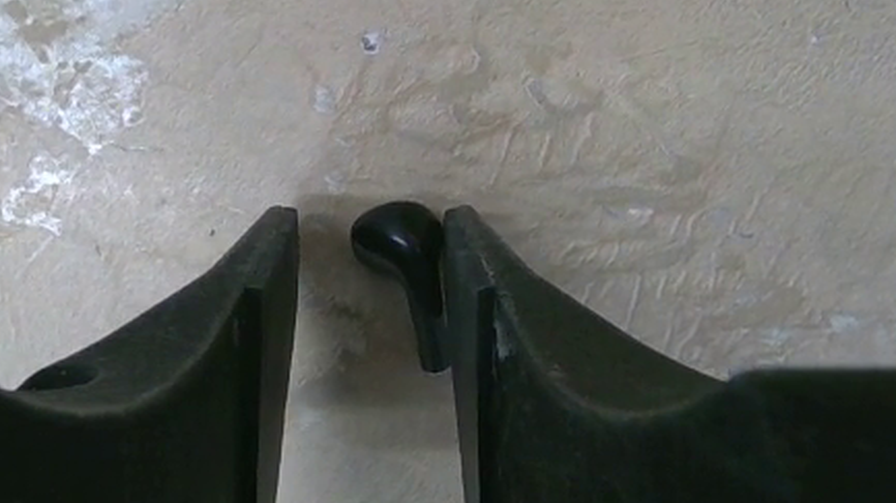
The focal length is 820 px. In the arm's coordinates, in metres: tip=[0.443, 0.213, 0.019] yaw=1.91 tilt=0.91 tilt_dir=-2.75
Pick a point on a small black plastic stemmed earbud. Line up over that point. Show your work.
Small black plastic stemmed earbud: at (394, 237)
Where the gripper would land: (372, 224)
Offset right in the picture ≈ 0.004 m
Offset up in the picture ≈ -0.003 m
Picture right, in the arm's axes = (cos(yaw), sin(yaw)) = (cos(1.91), sin(1.91)) = (-0.333, 0.943)
Picture up, in the arm's axes = (-sin(yaw), cos(yaw)) = (-0.943, -0.333)
Move = offset right × picture right + offset up × picture up = 0.004 × (-0.333, 0.943) + (-0.003) × (-0.943, -0.333) = (0.001, 0.005) m
New position = tip + move = (0.443, 0.213) + (0.001, 0.005) = (0.444, 0.218) m
Length of the move = √(0.001² + 0.005²) = 0.005 m
Lined up before moving (within 0.02 m)? 0.005 < 0.02, so yes
